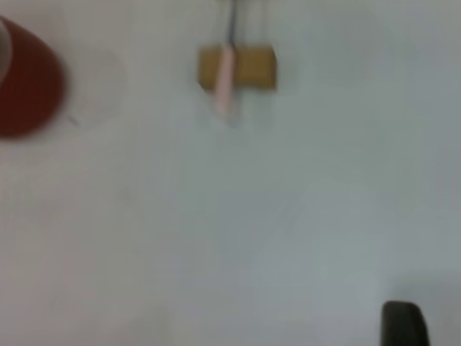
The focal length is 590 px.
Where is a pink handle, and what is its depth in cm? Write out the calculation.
Pixel: (224, 90)
Opposite edges: (221, 116), (230, 45)
Span in pixels = √((230 - 221)² + (116 - 45)²) = 72 px
Real span ≈ 6.0 cm
Distance = focal length × real span / span in pixels = 590 × 6.0 / 72 = 49.2 cm
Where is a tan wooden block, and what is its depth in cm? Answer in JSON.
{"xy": [256, 62], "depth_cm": 49.1}
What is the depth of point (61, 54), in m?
0.535
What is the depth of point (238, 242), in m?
0.483
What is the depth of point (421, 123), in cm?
49.7
